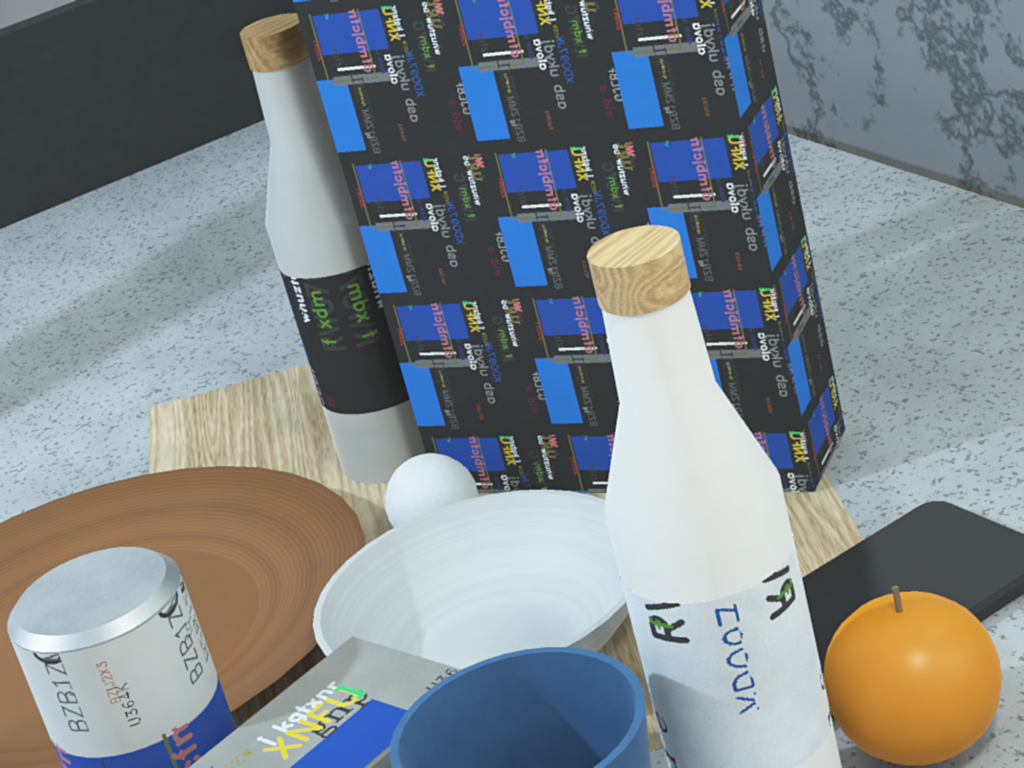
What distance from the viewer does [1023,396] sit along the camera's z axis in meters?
1.026

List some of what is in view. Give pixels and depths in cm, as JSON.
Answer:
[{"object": "bottle", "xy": [702, 534], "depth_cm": 71.5}]

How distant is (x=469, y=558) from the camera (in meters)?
0.981

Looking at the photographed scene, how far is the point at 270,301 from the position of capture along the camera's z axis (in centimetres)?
134.4

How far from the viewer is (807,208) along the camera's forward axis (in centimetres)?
127.6

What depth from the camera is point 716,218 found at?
0.942 m

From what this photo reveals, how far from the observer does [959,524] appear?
3.043 feet

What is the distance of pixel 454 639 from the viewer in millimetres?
950

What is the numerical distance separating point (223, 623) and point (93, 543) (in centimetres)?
12.2

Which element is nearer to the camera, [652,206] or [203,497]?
[652,206]

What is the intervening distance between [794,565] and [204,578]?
39.1 centimetres

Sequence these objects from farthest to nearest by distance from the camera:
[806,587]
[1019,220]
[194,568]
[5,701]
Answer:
[1019,220] > [194,568] > [5,701] > [806,587]

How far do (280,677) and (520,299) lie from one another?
0.200 m

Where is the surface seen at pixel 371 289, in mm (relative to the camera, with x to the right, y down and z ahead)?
(-67, -45, 1056)

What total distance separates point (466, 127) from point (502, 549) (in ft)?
0.611

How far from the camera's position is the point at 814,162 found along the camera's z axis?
4.375ft

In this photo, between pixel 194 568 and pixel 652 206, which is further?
pixel 194 568

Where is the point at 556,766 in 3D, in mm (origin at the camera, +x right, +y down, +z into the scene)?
(15, 133, 771)
